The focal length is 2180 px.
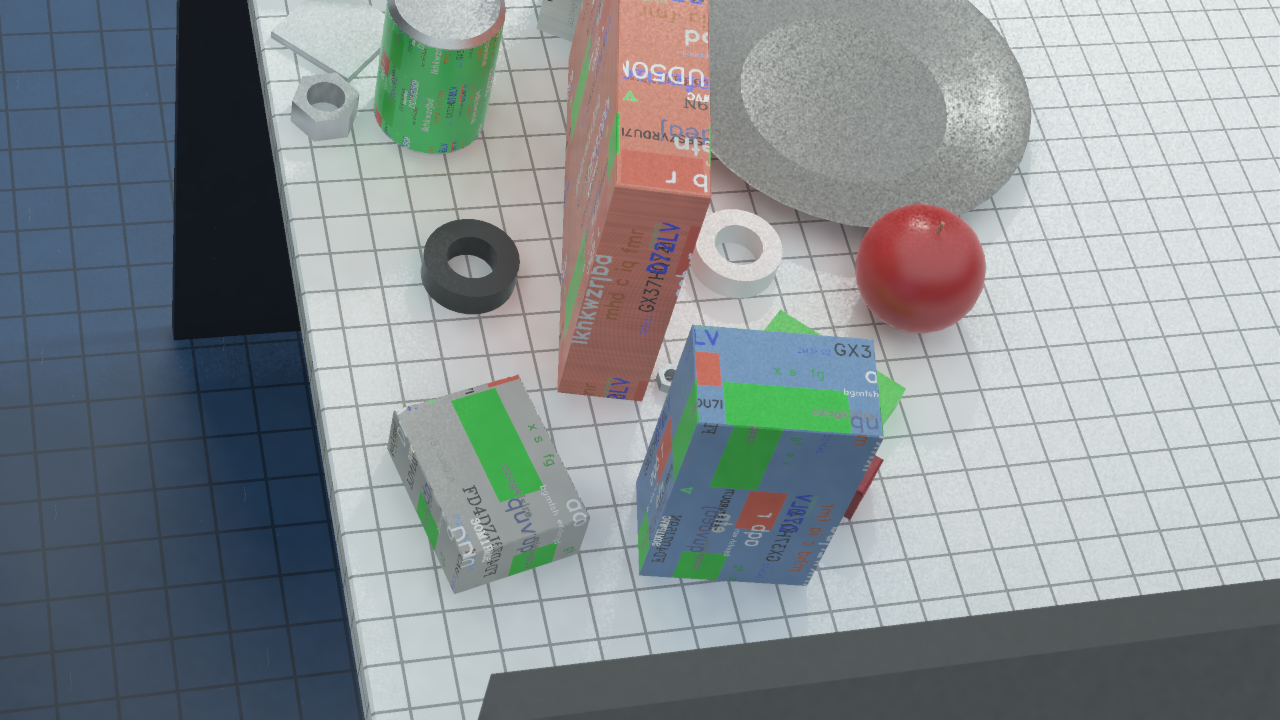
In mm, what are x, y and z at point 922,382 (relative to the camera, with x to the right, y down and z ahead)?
(180, 14, 1394)

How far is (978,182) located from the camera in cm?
147.3

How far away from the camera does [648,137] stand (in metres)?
1.195

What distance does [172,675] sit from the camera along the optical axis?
2.158m

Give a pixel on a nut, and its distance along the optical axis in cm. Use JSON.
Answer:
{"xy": [324, 93], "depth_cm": 142.5}

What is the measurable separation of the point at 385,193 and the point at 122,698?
92.2 cm

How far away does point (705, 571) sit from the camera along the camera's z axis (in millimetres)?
1274

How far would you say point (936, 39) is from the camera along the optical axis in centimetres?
155.5

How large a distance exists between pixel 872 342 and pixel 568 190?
0.290m

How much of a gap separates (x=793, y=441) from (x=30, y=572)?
1.256 m

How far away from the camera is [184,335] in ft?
7.780

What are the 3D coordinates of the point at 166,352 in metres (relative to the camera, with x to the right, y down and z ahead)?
(-0.513, -0.008, 2.365)

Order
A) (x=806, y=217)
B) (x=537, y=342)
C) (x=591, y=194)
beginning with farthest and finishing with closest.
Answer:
1. (x=806, y=217)
2. (x=537, y=342)
3. (x=591, y=194)

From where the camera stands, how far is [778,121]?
149.1cm

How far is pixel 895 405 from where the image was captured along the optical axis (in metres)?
1.365

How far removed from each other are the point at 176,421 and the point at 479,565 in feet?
3.814

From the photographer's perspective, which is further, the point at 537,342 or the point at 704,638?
the point at 537,342

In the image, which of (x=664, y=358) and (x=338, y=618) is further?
(x=338, y=618)
